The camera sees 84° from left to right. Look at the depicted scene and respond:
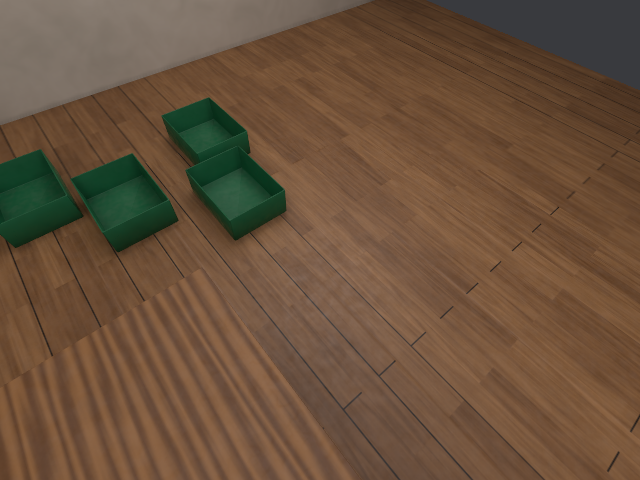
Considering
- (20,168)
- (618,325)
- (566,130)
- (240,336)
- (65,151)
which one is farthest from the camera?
(566,130)

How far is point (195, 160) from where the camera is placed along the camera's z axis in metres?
2.743

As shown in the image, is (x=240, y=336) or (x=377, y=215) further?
(x=377, y=215)

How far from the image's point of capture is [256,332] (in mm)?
2037

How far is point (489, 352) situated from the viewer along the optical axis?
6.572 ft

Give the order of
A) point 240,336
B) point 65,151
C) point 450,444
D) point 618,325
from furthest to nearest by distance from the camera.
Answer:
1. point 65,151
2. point 618,325
3. point 450,444
4. point 240,336

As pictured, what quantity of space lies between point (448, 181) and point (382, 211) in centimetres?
65.1

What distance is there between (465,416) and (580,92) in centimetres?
361.6

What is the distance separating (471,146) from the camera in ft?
10.132

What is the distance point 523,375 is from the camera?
193.2cm

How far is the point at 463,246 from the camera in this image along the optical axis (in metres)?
2.441

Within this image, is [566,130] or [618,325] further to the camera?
[566,130]

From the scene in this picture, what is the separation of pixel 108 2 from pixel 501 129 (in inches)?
142.83

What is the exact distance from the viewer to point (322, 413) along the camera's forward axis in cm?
179.3

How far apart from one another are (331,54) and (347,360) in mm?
3425

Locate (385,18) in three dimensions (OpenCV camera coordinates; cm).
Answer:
(84.9, -287.1, 459.4)

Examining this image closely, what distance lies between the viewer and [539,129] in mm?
3261

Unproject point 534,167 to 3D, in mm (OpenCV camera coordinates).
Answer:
(1783, -603, 2947)

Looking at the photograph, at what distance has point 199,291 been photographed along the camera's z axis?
4.023 ft

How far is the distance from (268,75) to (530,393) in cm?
352.2

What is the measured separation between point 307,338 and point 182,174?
1663 millimetres

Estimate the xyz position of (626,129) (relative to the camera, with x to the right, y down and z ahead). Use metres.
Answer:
(2.850, -1.027, 3.296)

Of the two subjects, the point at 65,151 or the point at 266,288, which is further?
the point at 65,151
